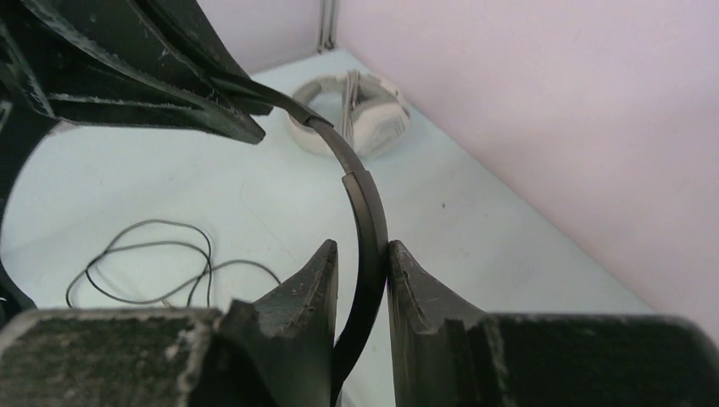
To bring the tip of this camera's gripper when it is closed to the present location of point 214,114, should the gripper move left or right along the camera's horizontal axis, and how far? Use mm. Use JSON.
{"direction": "left", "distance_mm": 59}

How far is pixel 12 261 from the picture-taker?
436 millimetres

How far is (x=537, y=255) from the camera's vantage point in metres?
0.57

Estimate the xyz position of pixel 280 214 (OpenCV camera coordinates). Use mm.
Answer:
(-122, 15, 540)

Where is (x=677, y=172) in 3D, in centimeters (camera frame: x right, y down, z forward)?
(39.7, -4.0, 45.5)

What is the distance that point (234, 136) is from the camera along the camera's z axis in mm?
167

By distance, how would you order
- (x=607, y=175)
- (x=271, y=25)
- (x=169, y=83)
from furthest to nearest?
(x=271, y=25) → (x=607, y=175) → (x=169, y=83)

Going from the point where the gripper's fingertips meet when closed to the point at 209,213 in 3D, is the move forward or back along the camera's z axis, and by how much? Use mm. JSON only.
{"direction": "forward", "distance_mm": 371}

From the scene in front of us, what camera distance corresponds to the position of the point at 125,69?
0.10 m

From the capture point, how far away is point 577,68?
0.49 m

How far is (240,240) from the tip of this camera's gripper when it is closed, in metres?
0.39

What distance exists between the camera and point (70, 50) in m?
0.11

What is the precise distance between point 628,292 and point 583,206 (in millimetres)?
151

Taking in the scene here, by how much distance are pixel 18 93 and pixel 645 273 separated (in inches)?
27.32

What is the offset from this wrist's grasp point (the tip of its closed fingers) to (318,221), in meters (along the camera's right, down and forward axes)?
(-0.065, 0.009, 0.394)

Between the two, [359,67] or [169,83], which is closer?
[169,83]

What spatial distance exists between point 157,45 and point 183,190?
473 millimetres

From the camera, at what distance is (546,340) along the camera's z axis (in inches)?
1.27

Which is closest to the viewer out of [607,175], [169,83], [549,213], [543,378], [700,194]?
[543,378]

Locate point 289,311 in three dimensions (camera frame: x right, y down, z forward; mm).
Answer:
(-16, 23, 79)

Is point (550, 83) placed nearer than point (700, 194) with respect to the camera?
No

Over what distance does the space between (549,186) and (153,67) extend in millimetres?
616

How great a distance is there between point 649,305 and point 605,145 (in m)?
0.26

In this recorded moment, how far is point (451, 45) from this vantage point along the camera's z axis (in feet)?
2.06

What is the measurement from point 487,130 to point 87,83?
0.62 metres

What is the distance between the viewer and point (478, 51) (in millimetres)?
593

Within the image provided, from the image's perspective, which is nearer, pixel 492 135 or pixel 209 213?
pixel 209 213
